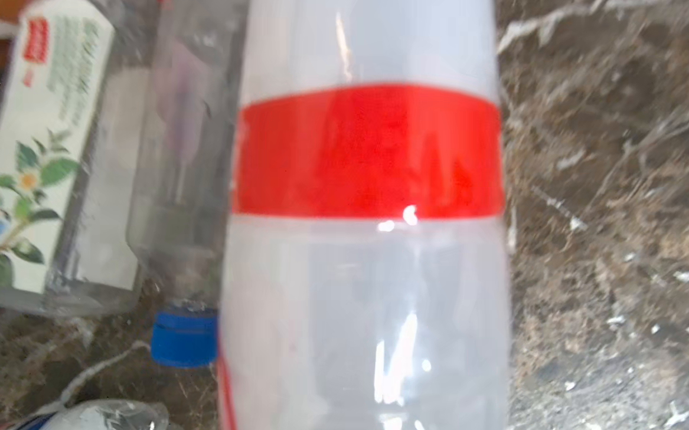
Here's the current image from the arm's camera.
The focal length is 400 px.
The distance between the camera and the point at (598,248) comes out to 20 cm.
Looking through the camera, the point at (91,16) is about 18 cm away.
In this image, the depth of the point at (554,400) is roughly 19 cm.
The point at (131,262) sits 20 cm from the camera.
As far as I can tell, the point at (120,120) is 18 cm from the camera.
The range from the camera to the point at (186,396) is 21 cm.
